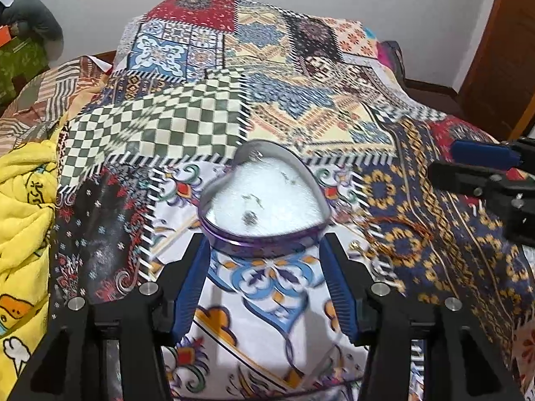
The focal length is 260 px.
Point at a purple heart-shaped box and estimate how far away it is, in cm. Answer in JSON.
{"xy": [231, 244], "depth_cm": 18.6}
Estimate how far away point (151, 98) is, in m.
0.305
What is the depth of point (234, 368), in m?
0.130
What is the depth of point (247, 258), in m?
0.193
